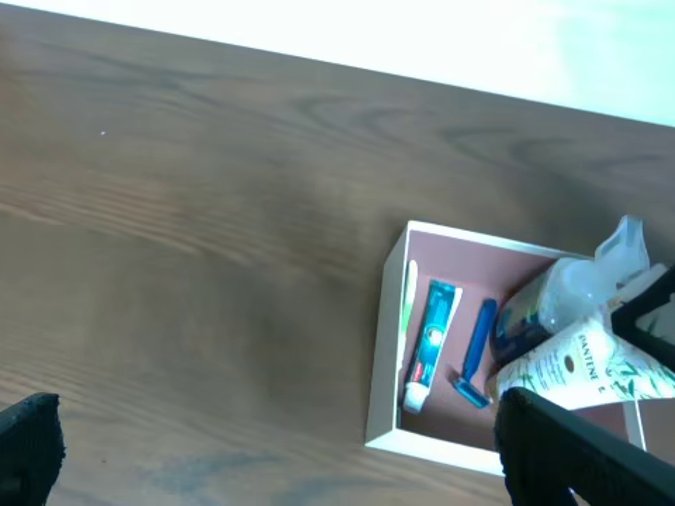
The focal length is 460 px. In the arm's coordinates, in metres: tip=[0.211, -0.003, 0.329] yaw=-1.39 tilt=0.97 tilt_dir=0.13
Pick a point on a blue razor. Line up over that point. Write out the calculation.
Blue razor: pixel (466, 388)
Where the gripper would land: (237, 487)
Gap right in the picture ≈ 0.214 m
Gap up in the picture ≈ 0.087 m
Picture right, in the arm's axes = (cos(yaw), sin(yaw)) = (cos(-1.39), sin(-1.39)) = (0.180, -0.984)
Picture up, in the arm's axes = (-sin(yaw), cos(yaw)) = (0.984, 0.180)
Move = gap right * picture right + gap up * picture up = 0.214 * (0.180, -0.984) + 0.087 * (0.984, 0.180) = (0.124, -0.195) m
New position = tip + move = (0.211, -0.003) + (0.124, -0.195) = (0.335, -0.198) m
Distance to move = sqrt(0.124^2 + (-0.195)^2) = 0.231 m
Lined up before the move (within 0.02 m)? 0.231 >= 0.02, so no
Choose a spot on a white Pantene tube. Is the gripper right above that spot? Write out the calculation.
White Pantene tube: pixel (584, 370)
Where the gripper would land: (237, 487)
Gap right in the picture ≈ 0.235 m
Gap up in the picture ≈ 0.070 m
Picture right, in the arm's axes = (cos(yaw), sin(yaw)) = (cos(-1.39), sin(-1.39)) = (0.180, -0.984)
Picture up, in the arm's axes = (-sin(yaw), cos(yaw)) = (0.984, 0.180)
Move = gap right * picture right + gap up * picture up = 0.235 * (0.180, -0.984) + 0.070 * (0.984, 0.180) = (0.111, -0.219) m
New position = tip + move = (0.211, -0.003) + (0.111, -0.219) = (0.322, -0.222) m
Distance to move = sqrt(0.111^2 + (-0.219)^2) = 0.246 m
Lined up (within 0.02 m)? 0.246 >= 0.02, so no
